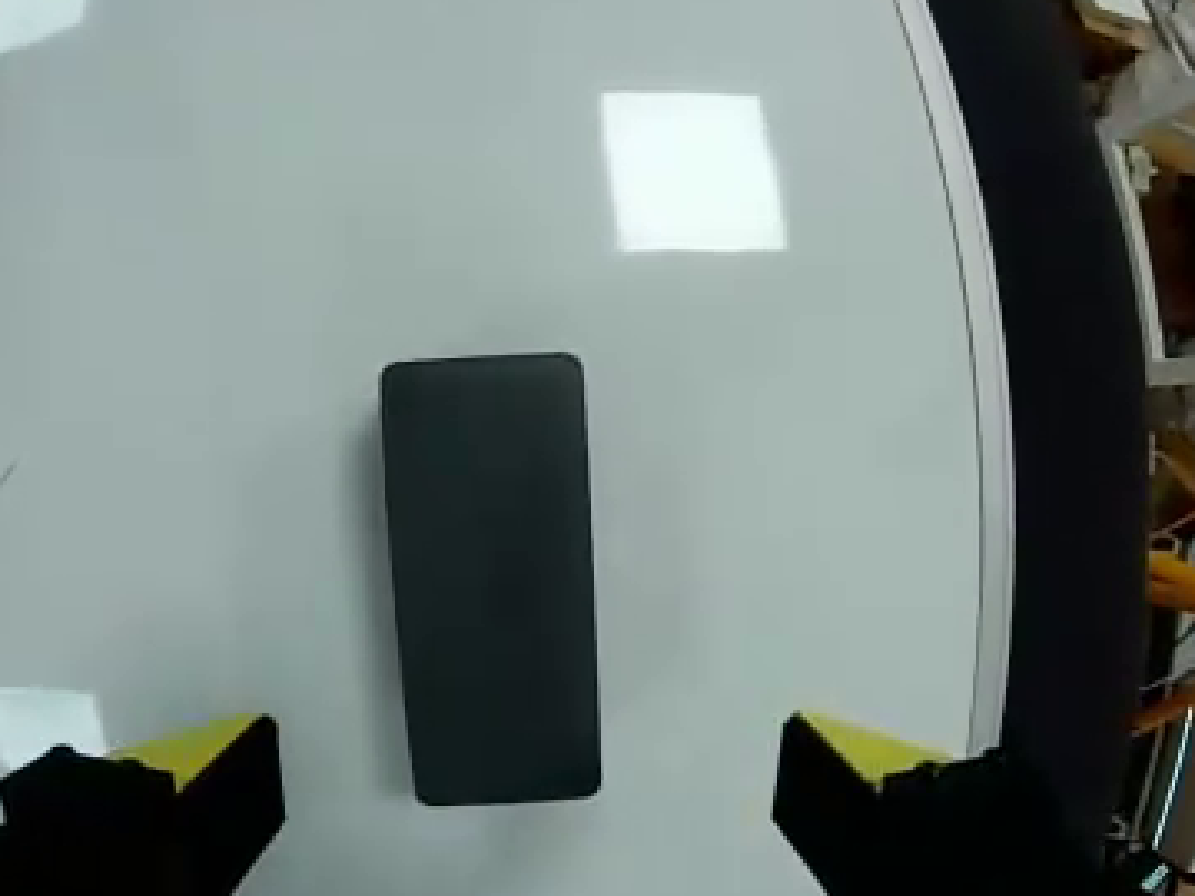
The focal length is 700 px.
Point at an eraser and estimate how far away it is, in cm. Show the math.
Pixel: (492, 579)
Edge pixels: (394, 585), (593, 575)
Apparent size = √((593 − 394)² + (585 − 575)²) = 199 px
True size ≈ 4.5 cm
Distance from the camera = focal length × true size ÷ apparent size = 700 × 4.5 ÷ 199 = 15.8 cm
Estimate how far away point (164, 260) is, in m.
0.19
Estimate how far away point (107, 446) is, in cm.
18.8
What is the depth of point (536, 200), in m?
0.19
